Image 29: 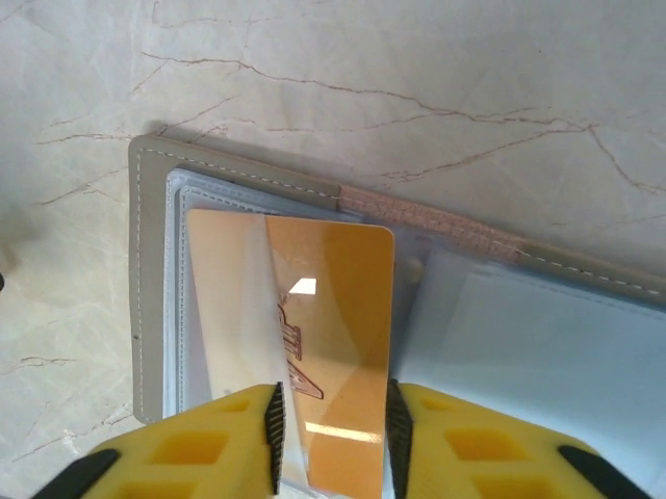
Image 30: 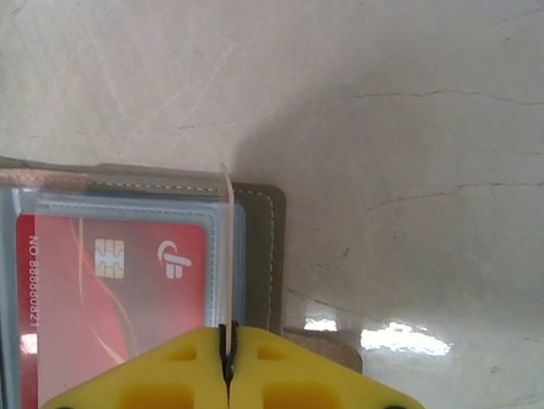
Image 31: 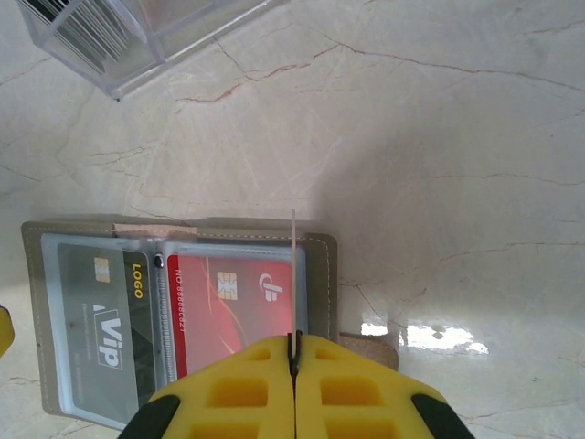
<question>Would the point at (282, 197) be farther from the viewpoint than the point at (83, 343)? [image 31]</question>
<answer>No</answer>
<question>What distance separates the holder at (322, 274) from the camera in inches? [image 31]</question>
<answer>The camera is 5.4 inches from the holder at (322, 274).</answer>
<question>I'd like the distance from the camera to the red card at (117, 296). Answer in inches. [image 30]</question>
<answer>I'd estimate 5.2 inches.</answer>
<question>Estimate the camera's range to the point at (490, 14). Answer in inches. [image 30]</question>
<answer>About 4.5 inches.</answer>
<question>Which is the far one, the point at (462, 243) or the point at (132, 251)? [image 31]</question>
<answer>I'd go with the point at (132, 251).</answer>
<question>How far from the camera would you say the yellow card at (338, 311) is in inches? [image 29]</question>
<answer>It's roughly 4.0 inches from the lens.</answer>
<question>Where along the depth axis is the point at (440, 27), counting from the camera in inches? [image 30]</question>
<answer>Roughly 4.6 inches.</answer>
